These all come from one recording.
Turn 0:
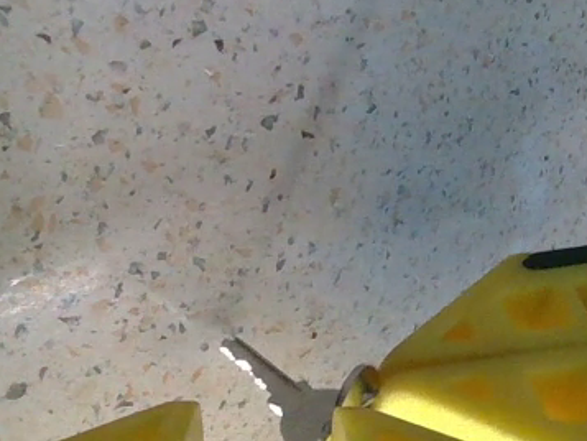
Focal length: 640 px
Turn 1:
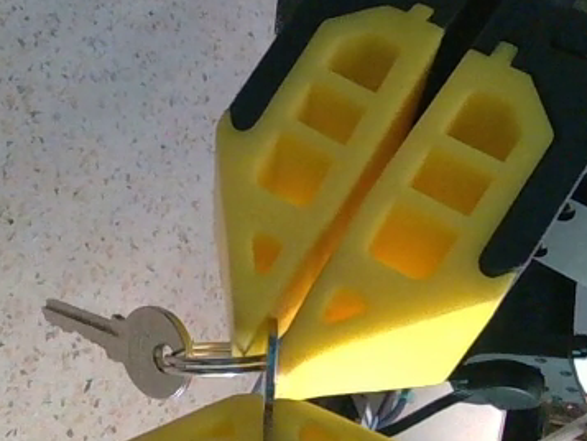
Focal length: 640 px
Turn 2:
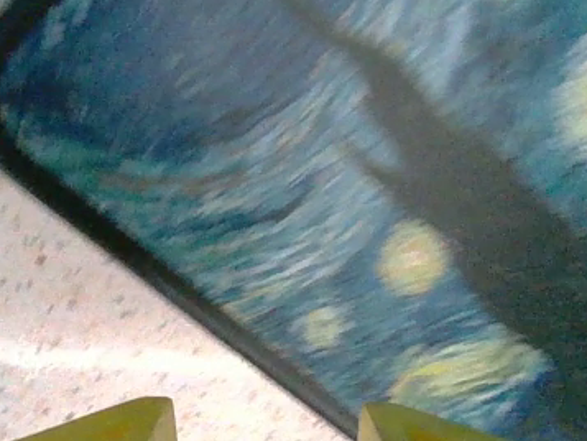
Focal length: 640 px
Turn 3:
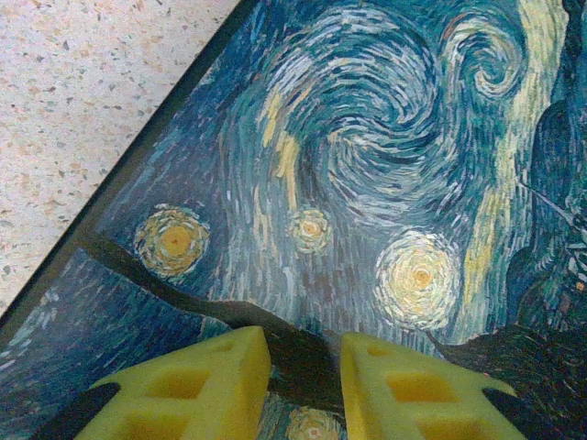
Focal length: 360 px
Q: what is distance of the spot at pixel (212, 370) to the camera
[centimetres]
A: 6.9 cm
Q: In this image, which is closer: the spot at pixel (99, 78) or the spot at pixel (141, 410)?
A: the spot at pixel (141, 410)
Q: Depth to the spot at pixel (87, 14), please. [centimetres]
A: 16.3 cm
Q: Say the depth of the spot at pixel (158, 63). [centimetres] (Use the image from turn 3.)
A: 17.1 cm
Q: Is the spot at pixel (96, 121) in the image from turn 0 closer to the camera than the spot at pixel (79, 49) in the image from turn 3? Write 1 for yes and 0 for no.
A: 1
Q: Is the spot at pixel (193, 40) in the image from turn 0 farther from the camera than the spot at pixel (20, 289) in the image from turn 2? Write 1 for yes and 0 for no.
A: 0
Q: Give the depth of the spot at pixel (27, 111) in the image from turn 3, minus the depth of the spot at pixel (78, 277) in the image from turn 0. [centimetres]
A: 3.8 cm
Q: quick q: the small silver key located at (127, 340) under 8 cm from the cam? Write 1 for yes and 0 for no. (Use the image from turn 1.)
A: 0
